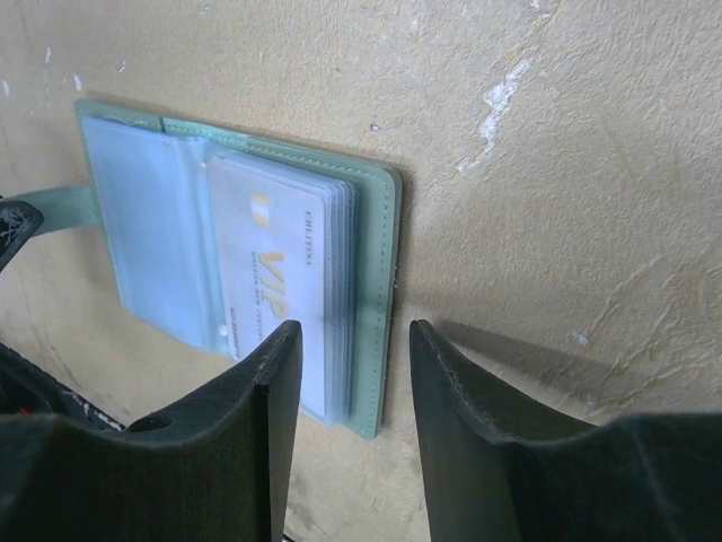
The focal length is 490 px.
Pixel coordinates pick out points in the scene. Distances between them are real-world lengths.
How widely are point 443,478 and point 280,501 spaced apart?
4.0 cm

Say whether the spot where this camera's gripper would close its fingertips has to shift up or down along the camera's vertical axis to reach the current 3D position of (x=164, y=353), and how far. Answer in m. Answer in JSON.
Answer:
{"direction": "down", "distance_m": 0.027}

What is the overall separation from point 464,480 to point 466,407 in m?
0.014

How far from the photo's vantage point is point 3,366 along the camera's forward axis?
0.425 metres

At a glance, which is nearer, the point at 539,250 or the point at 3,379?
the point at 539,250

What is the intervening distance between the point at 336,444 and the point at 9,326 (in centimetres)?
35.1

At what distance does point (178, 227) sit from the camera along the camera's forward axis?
0.194 m

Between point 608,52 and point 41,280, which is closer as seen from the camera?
point 608,52

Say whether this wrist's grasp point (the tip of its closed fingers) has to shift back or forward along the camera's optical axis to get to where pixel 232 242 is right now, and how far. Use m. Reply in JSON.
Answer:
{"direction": "forward", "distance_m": 0.023}

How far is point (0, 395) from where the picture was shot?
420 mm

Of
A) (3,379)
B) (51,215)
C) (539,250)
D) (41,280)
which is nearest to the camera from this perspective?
(539,250)

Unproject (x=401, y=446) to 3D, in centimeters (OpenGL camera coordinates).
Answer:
(1.5, -6.6, -18.4)

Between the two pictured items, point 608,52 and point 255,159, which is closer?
point 608,52

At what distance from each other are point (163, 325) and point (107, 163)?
76 mm

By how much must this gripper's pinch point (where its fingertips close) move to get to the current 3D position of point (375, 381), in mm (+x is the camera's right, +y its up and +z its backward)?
(7, -21, -21)

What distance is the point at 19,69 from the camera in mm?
235

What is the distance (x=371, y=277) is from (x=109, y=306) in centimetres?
19.6

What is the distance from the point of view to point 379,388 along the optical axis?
172 millimetres

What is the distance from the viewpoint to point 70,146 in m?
0.236

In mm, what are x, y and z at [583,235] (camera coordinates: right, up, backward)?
(53, 8, -117)

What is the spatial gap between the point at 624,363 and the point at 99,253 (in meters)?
0.251

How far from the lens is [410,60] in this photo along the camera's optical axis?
0.412 ft

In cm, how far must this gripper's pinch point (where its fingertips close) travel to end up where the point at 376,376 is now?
2.8

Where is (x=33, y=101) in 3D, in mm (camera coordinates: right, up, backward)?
(-161, 83, -239)

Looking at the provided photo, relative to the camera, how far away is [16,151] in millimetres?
271

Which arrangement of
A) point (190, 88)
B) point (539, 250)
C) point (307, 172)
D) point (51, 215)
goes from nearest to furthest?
point (539, 250)
point (307, 172)
point (190, 88)
point (51, 215)

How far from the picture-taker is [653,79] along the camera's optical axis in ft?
0.323
